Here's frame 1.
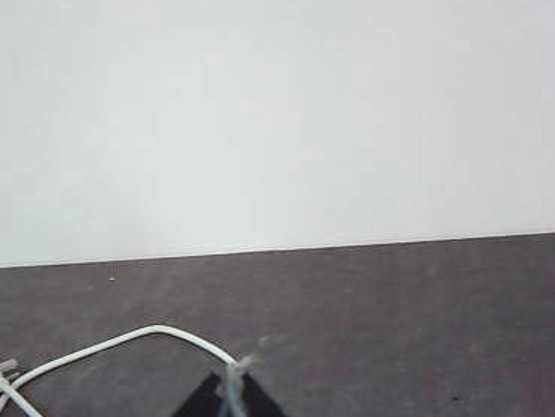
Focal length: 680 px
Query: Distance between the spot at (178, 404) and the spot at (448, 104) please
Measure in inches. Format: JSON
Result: {"result_in": 16.6}
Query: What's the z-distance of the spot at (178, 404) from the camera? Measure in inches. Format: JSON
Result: {"result_in": 22.9}
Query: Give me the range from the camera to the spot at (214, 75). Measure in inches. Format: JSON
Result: {"result_in": 29.7}
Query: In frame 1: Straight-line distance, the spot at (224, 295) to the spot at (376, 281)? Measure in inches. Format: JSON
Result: {"result_in": 6.6}
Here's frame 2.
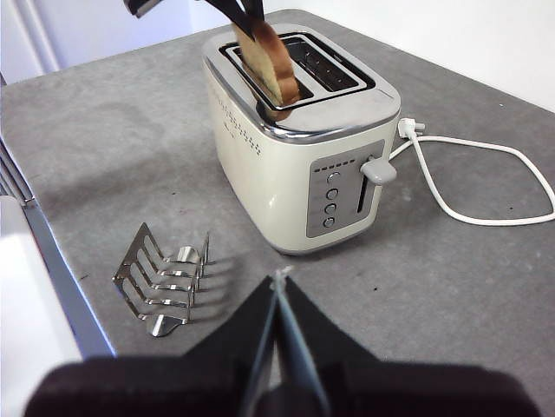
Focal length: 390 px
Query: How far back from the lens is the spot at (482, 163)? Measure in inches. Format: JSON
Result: {"result_in": 23.3}
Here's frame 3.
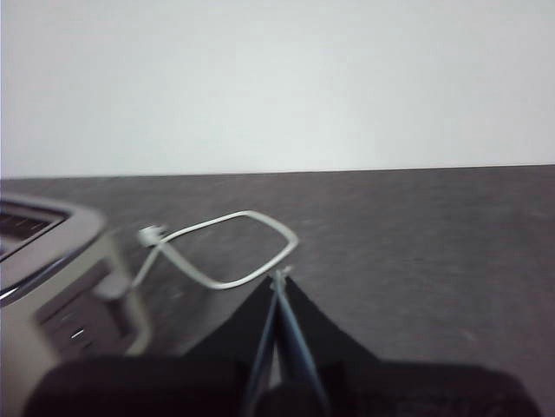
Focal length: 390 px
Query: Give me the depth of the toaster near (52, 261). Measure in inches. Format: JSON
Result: {"result_in": 13.0}
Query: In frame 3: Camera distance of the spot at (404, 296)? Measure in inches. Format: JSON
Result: {"result_in": 19.3}
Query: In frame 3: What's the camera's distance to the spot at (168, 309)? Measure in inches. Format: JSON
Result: {"result_in": 20.4}
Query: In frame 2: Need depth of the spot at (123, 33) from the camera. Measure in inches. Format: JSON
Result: {"result_in": 55.9}
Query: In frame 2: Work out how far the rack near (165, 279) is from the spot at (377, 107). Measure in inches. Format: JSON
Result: {"result_in": 11.6}
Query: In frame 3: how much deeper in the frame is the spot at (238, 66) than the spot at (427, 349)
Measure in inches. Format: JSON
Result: {"result_in": 12.3}
